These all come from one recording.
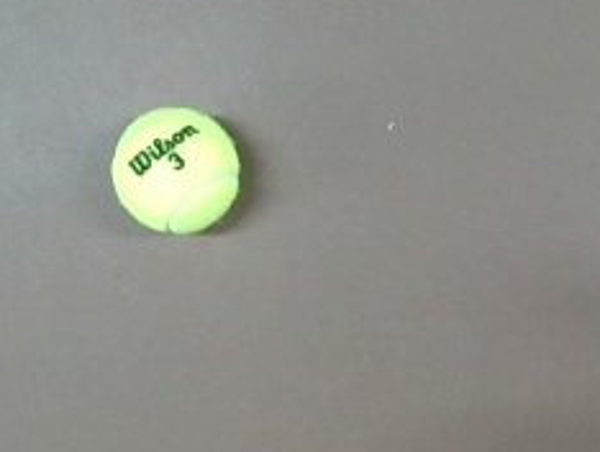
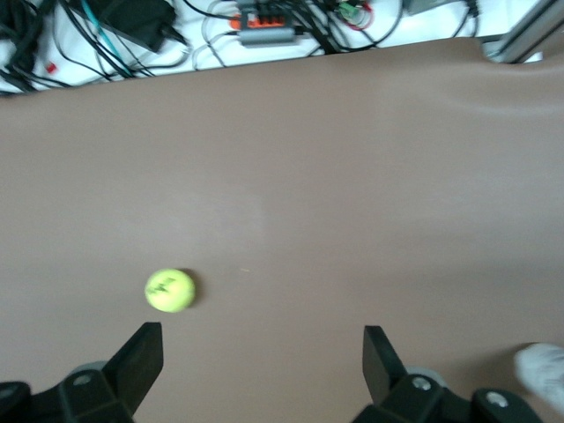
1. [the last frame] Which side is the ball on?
Left.
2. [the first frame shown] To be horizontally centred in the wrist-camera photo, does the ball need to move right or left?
Right.
